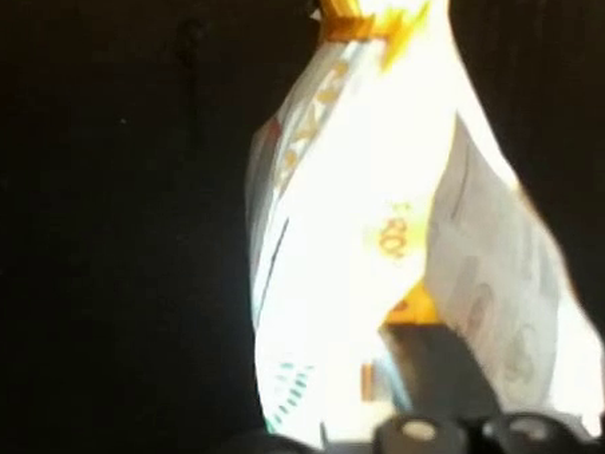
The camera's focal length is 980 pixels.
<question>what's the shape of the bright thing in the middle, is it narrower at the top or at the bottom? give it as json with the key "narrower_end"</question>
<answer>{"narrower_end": "top"}</answer>
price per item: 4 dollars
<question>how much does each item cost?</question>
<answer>each item costs 4 dollars.</answer>
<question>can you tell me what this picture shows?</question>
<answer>a very brightly lit, crinkly white and yellow packet against a dark background, with some dark rounded parts along the bottom edge.</answer>
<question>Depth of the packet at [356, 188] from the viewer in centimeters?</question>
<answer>17.2</answer>
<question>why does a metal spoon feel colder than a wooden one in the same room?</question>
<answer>metal conducts heat away from your hand faster than wood does, so it feels colder.</answer>
